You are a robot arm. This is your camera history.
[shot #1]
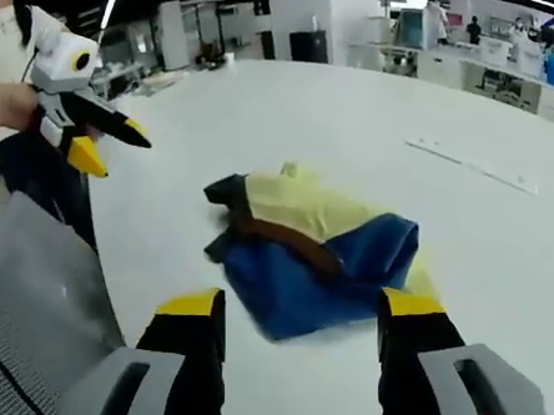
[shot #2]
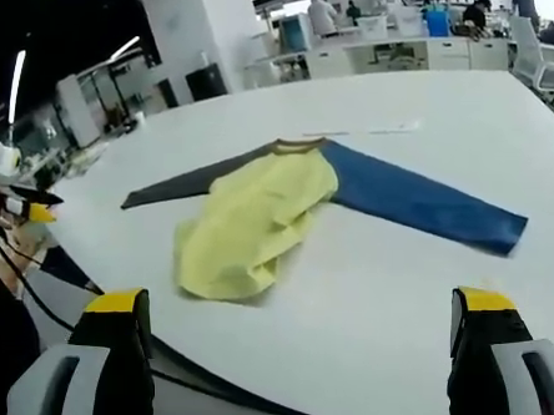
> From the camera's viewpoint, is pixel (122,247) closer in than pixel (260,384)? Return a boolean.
False
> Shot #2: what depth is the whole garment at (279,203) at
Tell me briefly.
The whole garment at (279,203) appears at a camera distance of 0.46 metres.
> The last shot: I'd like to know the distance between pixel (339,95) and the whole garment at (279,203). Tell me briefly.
The actual distance between pixel (339,95) and the whole garment at (279,203) is close to 0.59 metres.
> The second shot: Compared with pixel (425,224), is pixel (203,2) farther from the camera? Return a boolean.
True
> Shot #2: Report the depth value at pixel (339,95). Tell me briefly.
The distance from the camera to pixel (339,95) is 0.85 metres.
